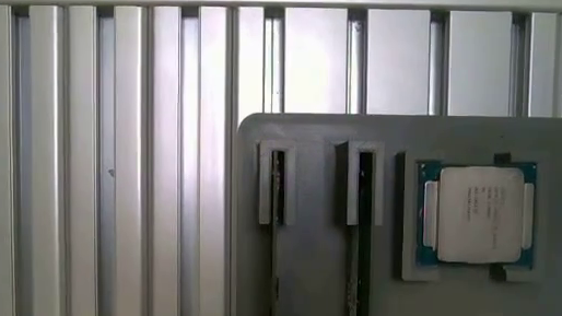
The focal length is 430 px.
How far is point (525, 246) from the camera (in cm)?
19.0
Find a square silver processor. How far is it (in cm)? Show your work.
Pixel: (482, 197)
Opposite edges: (482, 166), (482, 262)
Size in the image = 262 - 166 = 96 px
Actual size ≈ 4.2 cm
Distance = focal length · actual size / size in the image = 430 · 4.2 / 96 = 18.8 cm
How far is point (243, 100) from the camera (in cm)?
20.6
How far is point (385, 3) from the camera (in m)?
0.204
